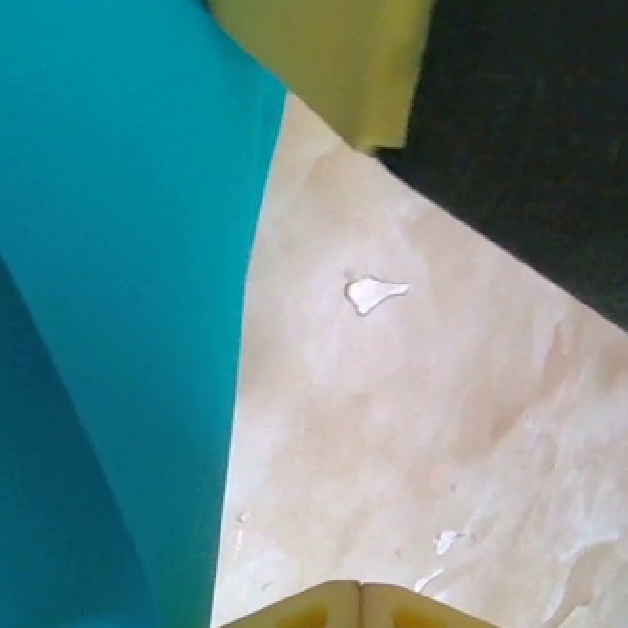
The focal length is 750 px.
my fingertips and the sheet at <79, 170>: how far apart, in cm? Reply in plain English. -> About 6.4cm from the sheet at <79, 170>.
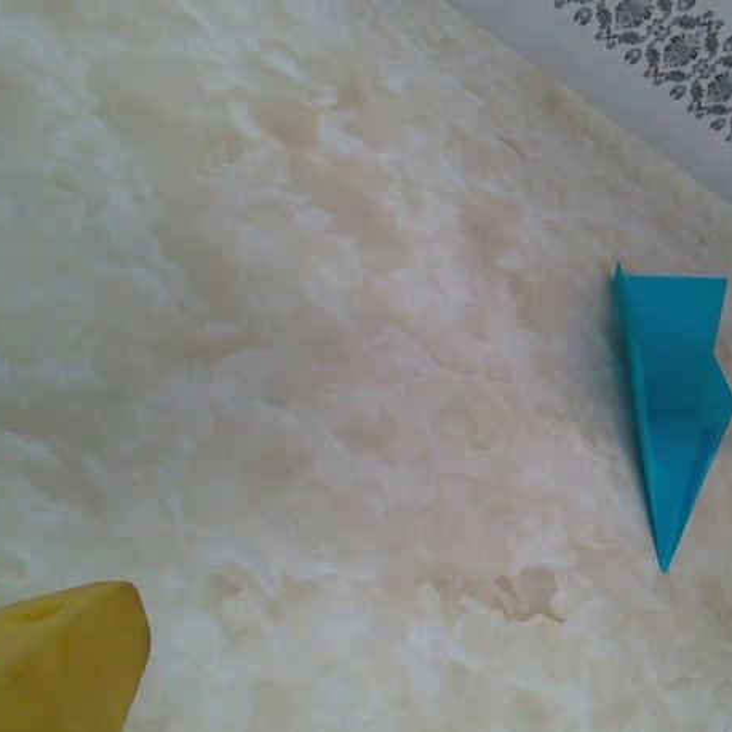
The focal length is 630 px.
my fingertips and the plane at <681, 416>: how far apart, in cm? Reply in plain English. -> About 35.1cm from the plane at <681, 416>.
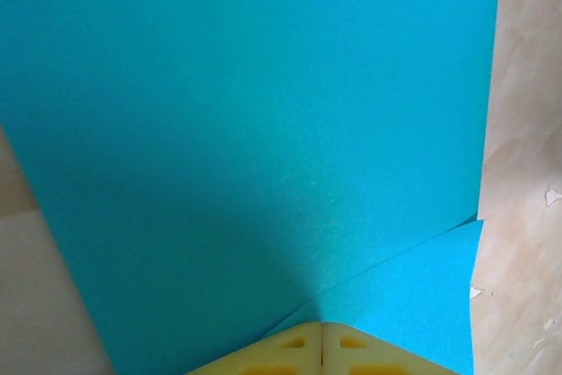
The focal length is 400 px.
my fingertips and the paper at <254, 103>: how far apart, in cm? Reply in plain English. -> About 5.7cm from the paper at <254, 103>.
